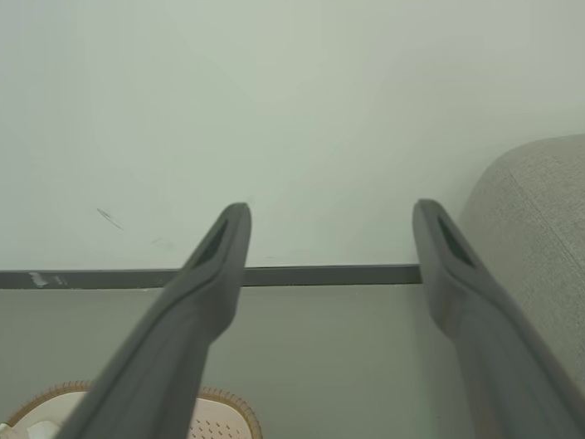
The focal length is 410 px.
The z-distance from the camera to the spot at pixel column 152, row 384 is 6.4cm.
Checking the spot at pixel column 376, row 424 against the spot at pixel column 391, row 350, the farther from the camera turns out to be the spot at pixel column 391, row 350.
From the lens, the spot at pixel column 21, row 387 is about 64.5cm away.
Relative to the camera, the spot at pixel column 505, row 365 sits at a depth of 6.4cm.
